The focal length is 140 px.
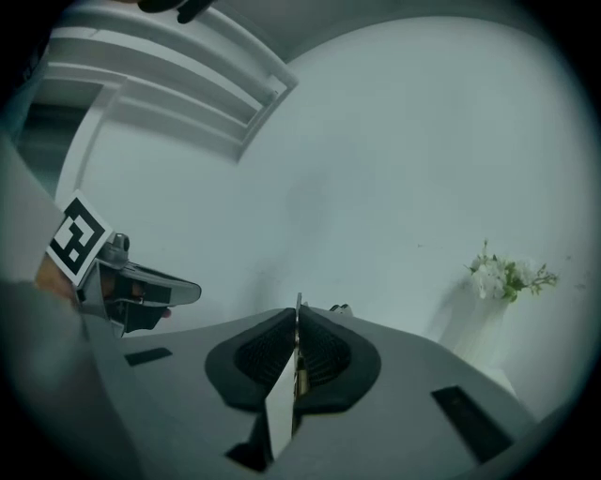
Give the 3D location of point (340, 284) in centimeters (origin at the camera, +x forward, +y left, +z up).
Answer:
(42.9, -12.5, -14.9)

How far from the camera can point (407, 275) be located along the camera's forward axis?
32.0cm

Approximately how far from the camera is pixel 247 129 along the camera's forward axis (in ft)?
2.928

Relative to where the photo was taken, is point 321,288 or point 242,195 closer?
point 321,288

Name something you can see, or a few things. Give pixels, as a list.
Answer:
- metal clip [299,302]

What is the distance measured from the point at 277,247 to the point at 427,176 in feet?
1.911

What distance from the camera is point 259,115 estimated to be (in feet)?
2.665

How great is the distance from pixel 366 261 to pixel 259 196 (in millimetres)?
586

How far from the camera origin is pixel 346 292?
416mm

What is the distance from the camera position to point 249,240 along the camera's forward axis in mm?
730

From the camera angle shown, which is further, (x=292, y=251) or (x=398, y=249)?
(x=292, y=251)

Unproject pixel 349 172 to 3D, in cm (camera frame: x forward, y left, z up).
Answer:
(43.1, -16.1, 21.7)

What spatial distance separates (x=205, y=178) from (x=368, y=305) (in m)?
1.061

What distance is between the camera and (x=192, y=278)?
717 millimetres

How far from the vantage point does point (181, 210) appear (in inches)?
26.32

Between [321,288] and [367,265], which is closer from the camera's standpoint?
[367,265]

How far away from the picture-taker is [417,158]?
30.7cm

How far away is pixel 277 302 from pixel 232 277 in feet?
1.332
